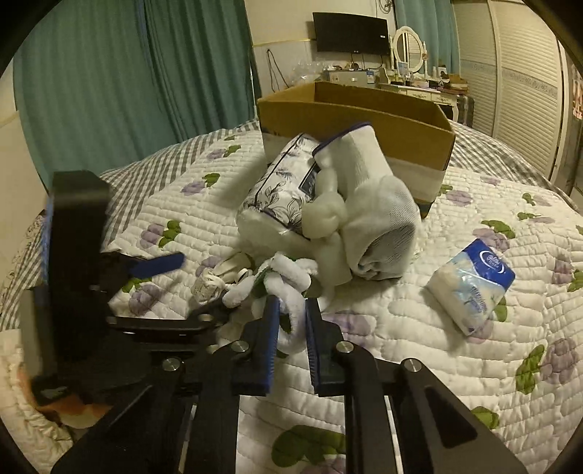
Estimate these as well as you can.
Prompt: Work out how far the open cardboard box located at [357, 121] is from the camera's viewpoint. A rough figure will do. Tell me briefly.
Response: The open cardboard box located at [357, 121] sits 0.19 m from the camera.

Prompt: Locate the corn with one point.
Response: I'd need a view that shows the corn, and this one doesn't.

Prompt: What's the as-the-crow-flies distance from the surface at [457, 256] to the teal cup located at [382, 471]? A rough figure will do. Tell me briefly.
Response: This photo doesn't show any teal cup.

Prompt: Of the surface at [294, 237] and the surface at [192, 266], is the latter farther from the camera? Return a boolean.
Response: true

